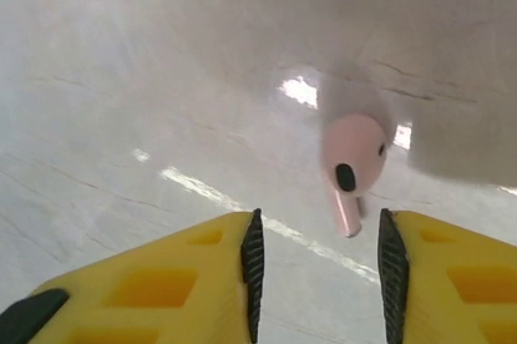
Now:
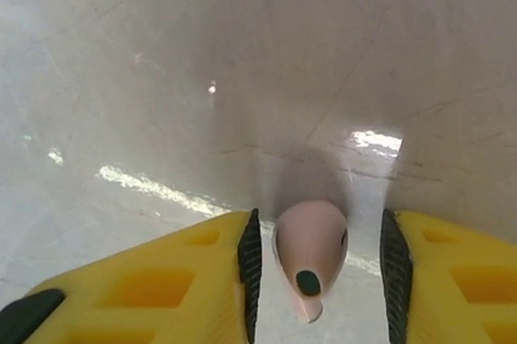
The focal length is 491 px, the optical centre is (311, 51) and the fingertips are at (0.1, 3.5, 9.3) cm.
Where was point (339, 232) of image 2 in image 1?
[378, 144]
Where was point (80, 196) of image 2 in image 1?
[159, 108]
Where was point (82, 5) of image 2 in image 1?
out of view
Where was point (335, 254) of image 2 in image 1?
[372, 160]
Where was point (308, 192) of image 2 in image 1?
[353, 108]
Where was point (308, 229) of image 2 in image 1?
[349, 137]
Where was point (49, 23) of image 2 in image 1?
out of view
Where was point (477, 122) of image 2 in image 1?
[509, 43]
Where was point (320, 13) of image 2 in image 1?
out of view
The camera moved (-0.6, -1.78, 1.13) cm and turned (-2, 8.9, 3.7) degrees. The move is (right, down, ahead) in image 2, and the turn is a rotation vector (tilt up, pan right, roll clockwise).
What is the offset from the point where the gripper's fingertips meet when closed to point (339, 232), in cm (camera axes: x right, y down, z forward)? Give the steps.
Same point in image 1: (378, 144)
Lens distortion: small
With the camera's turn undone = (378, 144) rotated by (2, -8.9, -3.7) degrees = (306, 124)
Shift in y = 124 - 232 = -108 px
Pixels from centre = 124 - 51 = 73 px
Depth = (focal length * move down - pixels from centre * move ahead) / shift = (491 * (-1.78) - 73 * 1.13) / (-108) = (-873.98 - 82.49) / (-108) = -956.47 / (-108) = 8.9 cm
Right of the camera = (x - centre x) * depth / focal length = (339 - 311) * 8.9 / 491 = 0.5 cm
Down from the camera = (y - centre y) * depth / focal length = (232 - 51) * 8.9 / 491 = 3.3 cm
Offset = (right, down, depth) - fingertips = (0.5, 3.3, 8.9) - (0.1, 3.5, 9.3) = (0.4, -0.2, -0.4) cm
Between the fingers? yes
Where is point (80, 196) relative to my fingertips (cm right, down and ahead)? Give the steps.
Same point in image 1: (159, 108)
Lens distortion: small
With the camera's turn undone = (159, 108) rotated by (2, -8.9, -3.7) degrees = (75, 107)
Shift in y = 107 - 196 = -89 px
Pixels from centre = 107 - 51 = 56 px
Depth = (focal length * move down - pixels from centre * move ahead) / shift = (491 * (-1.78) - 56 * 1.13) / (-89) = (-873.98 - 63.28) / (-89) = -937.26 / (-89) = 10.5 cm
Right of the camera = (x - centre x) * depth / focal length = (80 - 311) * 10.5 / 491 = -4.9 cm
Down from the camera = (y - centre y) * depth / focal length = (196 - 51) * 10.5 / 491 = 3.1 cm
Offset = (right, down, depth) - fingertips = (-4.9, 3.1, 10.5) - (0.1, 3.5, 9.3) = (-5.0, -0.4, 1.2) cm
Between the fingers? no
